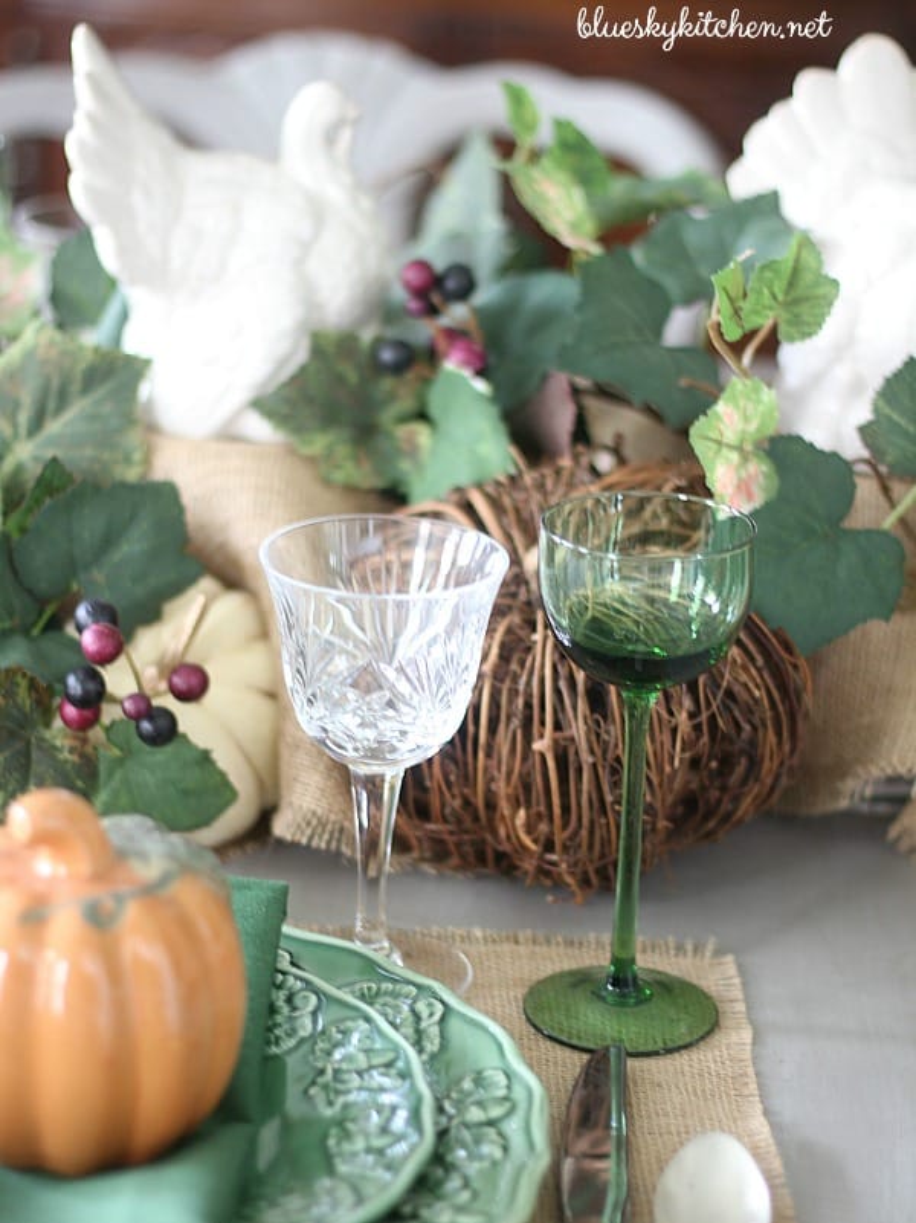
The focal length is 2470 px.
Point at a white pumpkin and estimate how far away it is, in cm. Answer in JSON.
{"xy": [225, 698], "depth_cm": 91.1}
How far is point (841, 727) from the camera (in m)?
0.924
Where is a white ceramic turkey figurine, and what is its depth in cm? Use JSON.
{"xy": [223, 245], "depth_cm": 96.5}
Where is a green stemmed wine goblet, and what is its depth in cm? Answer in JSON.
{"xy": [638, 643], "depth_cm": 77.4}
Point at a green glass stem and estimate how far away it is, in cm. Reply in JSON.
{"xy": [629, 848], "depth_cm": 80.4}
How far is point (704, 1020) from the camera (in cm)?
81.0
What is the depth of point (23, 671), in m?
0.850
